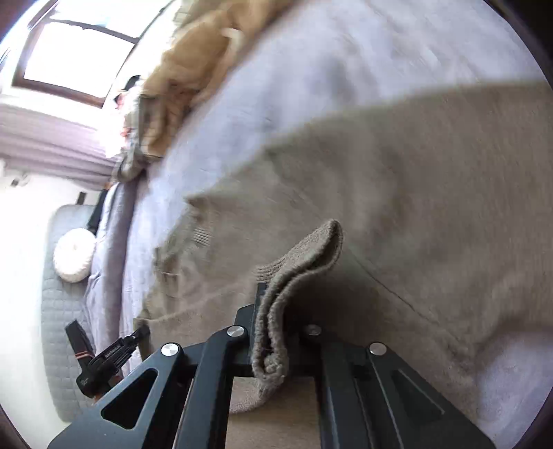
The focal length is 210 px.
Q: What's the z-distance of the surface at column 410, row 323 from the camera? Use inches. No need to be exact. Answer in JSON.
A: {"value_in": 4}
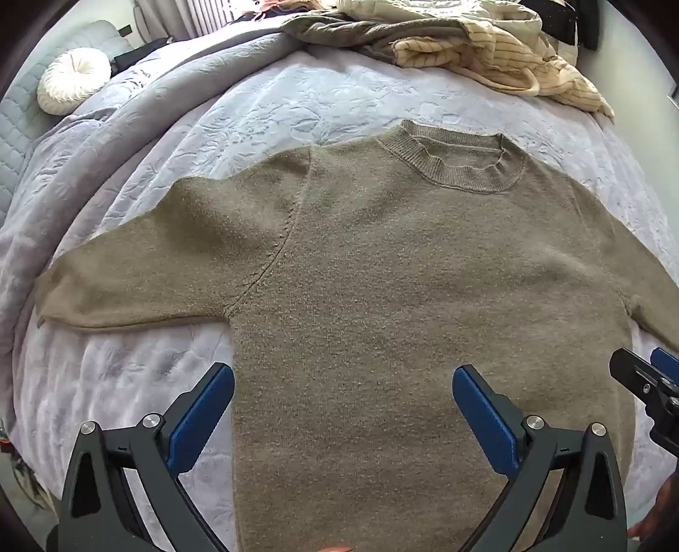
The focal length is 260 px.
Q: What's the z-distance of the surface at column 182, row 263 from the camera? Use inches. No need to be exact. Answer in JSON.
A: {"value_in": 9}
